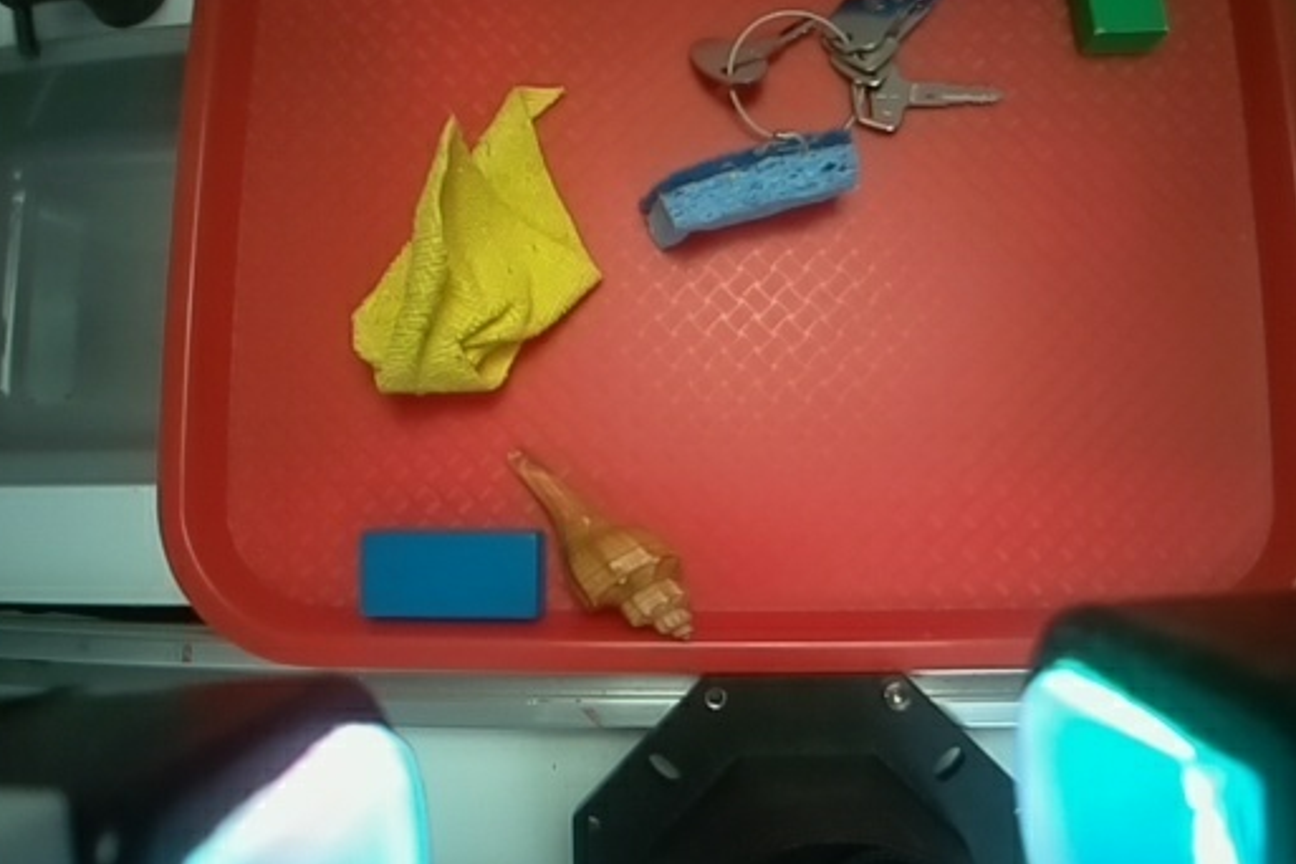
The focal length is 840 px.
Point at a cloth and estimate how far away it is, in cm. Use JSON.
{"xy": [493, 266], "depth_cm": 27.4}
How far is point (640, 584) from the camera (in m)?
0.270
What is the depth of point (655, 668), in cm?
27.2
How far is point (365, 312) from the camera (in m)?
0.274
